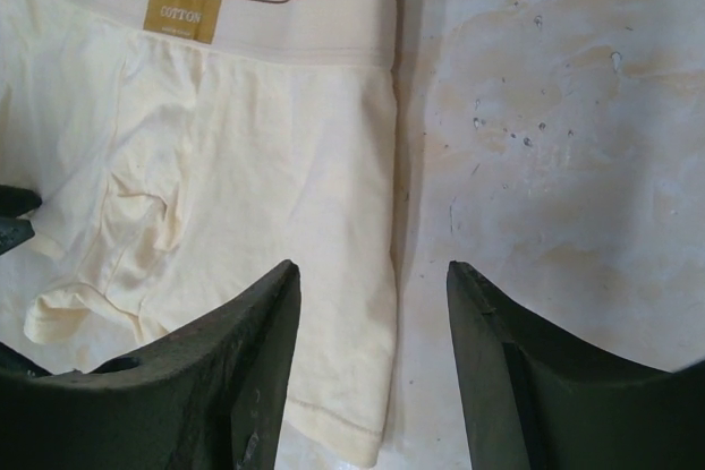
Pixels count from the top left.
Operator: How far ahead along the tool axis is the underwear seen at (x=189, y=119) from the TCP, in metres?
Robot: 0.12
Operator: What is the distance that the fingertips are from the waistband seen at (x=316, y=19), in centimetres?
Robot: 13
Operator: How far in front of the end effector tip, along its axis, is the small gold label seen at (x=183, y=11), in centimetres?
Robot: 17
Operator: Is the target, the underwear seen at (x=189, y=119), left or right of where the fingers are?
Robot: left
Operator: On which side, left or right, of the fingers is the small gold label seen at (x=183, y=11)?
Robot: left
